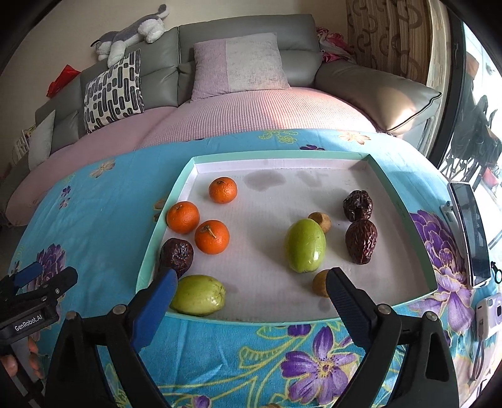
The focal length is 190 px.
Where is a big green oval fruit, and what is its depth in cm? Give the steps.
Location: (304, 245)
Endpoints: (284, 247), (326, 243)
Size in pixels = √((326 − 284)² + (247 − 243)²) = 42 px
Actual size ≈ 3.8 cm
Depth = focal length × actual size ÷ size in pixels = 190 × 3.8 ÷ 42 = 17.2 cm
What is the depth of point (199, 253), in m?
0.203
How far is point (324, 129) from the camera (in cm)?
38.8
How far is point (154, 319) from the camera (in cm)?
7.4
